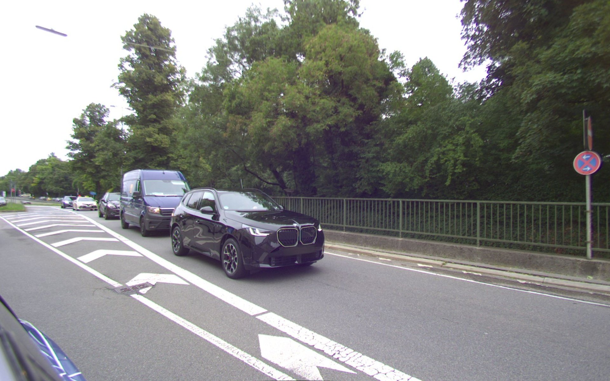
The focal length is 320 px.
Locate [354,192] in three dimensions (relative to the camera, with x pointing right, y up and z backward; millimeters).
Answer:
(2923, -165, -17074)

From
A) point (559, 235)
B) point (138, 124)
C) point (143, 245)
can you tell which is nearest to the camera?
point (143, 245)

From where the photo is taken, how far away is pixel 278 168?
23.3 m

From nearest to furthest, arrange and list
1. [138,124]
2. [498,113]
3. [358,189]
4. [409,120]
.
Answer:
[498,113]
[409,120]
[358,189]
[138,124]

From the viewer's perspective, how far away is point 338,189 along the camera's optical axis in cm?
1862

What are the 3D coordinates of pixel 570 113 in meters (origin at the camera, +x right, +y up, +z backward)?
(9.50, 2.59, -11.15)

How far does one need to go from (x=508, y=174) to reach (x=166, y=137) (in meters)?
34.3

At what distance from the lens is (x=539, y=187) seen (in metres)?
11.2

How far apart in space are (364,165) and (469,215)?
4886 mm

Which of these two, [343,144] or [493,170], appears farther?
[343,144]

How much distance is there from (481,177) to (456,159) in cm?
175

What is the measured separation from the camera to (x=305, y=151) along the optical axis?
2045cm

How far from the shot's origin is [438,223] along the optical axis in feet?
44.4

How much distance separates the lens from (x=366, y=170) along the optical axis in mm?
15035

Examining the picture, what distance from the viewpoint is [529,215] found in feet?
38.0

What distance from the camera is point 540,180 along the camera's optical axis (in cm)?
1119

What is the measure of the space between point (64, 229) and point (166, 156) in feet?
67.6

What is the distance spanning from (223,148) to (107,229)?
29.9ft

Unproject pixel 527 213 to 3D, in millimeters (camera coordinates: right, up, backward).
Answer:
(8040, -822, -11196)

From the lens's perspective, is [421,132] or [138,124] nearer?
[421,132]

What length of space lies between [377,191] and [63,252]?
12.8 m

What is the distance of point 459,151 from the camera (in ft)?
36.7

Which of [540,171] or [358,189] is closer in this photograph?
[540,171]
